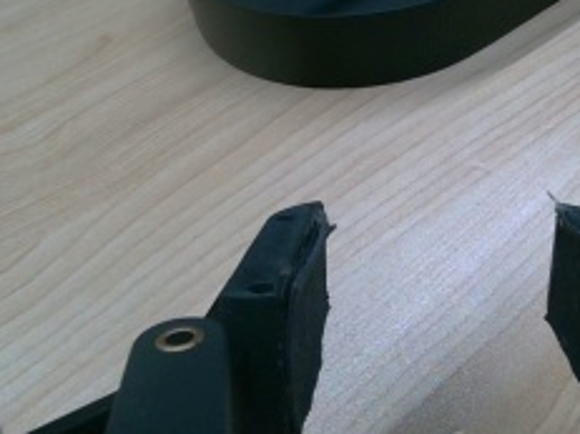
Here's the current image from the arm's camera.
<question>Out of the point at (61, 38) and the point at (74, 372), which one is the farther away?</question>
<answer>The point at (61, 38).</answer>
<question>Order the point at (41, 11) and the point at (553, 171) by distance to the camera: which is closest?</question>
<answer>The point at (553, 171).</answer>
<question>I want to know how far the point at (505, 41) is from the camera.</question>
<answer>About 20.7 cm.</answer>
<question>For this image, determine the depth of the point at (61, 239).</question>
<answer>About 18.8 cm.</answer>
<question>Please determine how far apart the point at (553, 171) and the point at (61, 38) are.</question>
<answer>About 22.1 cm.</answer>
<question>What's the depth of the point at (61, 63) in this frame?</question>
<answer>About 25.3 cm.</answer>
